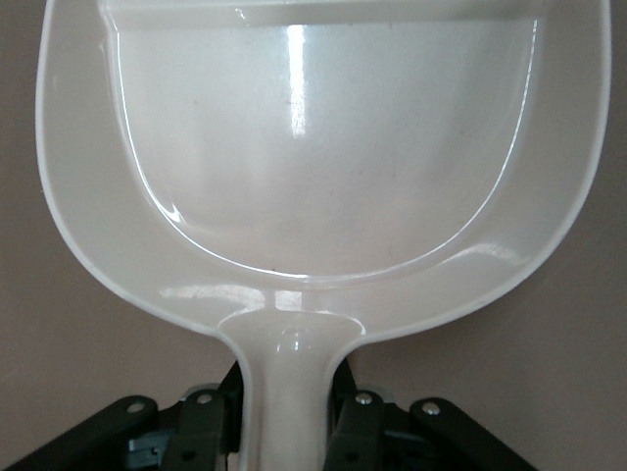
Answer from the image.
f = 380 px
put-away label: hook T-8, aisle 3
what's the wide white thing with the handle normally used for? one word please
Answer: sweeping
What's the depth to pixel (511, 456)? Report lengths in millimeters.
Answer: 91
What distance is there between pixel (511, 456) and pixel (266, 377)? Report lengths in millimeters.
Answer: 76
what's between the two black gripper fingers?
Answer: the handle of the white dustpan is between them.
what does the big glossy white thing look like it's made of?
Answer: shiny plastic
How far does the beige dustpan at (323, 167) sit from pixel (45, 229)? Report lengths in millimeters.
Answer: 159
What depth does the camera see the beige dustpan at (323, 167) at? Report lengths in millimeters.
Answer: 184
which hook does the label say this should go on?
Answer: hook T-8
